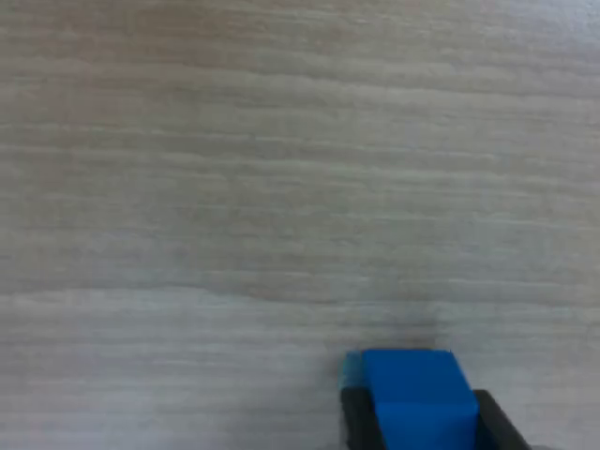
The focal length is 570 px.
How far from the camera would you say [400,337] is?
16.9 centimetres

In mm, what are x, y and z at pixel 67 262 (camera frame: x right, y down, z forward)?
(-61, 10, 153)

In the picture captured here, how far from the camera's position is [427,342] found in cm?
17.1

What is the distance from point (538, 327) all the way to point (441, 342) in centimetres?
2.9

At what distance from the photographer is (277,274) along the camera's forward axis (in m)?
0.159

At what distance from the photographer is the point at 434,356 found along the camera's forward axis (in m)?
0.162

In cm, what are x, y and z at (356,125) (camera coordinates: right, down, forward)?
(1.5, -2.6, 14.7)

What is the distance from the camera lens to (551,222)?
6.34 inches

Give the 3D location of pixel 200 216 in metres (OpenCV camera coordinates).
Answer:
(-0.026, -0.003, 0.151)

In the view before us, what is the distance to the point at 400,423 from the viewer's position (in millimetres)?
140

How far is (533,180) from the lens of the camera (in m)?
0.156

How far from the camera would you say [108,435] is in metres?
0.172

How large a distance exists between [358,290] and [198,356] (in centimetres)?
5.0

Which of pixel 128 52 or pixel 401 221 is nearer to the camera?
pixel 128 52

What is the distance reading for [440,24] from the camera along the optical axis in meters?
0.140

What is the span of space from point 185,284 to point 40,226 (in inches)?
1.56

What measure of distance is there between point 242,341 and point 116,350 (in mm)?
35

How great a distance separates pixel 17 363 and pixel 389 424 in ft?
0.339

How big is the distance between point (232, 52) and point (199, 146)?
0.080 ft
